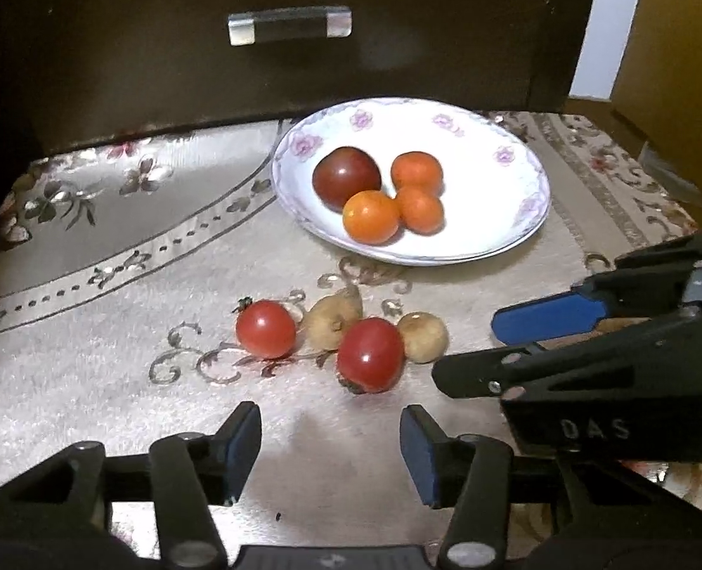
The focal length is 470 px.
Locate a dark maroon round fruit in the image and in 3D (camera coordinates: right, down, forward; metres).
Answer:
[346,177], at (-0.002, -0.065, 0.279)

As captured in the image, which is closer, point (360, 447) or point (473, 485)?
point (473, 485)

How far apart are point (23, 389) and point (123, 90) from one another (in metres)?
0.246

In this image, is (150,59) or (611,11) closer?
(150,59)

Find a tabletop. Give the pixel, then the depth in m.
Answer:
[85, 372], 0.220 m

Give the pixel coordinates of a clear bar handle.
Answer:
[288,25]

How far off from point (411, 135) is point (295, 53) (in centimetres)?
11.3

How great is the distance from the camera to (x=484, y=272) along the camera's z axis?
11.04 inches

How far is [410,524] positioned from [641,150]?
0.936m

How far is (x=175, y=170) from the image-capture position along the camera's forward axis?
338 mm

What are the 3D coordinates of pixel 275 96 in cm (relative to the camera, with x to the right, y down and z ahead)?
(-6.1, -15.7, 36.7)

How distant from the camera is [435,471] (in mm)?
100

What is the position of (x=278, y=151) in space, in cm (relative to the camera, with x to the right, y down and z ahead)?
(-4.8, -8.9, 30.4)

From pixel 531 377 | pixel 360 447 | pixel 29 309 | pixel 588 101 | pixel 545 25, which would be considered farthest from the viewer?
pixel 588 101

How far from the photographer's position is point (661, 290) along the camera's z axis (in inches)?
6.03

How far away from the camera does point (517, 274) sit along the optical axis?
281 mm

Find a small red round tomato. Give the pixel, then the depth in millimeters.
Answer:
(265, 329), 223 millimeters

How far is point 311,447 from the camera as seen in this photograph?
0.204 metres

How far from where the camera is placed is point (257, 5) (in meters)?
0.304

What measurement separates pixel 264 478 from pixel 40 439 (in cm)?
11.8

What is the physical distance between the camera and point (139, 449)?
194 millimetres

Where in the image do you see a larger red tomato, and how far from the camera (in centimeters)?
(370, 354), 21.1 centimeters
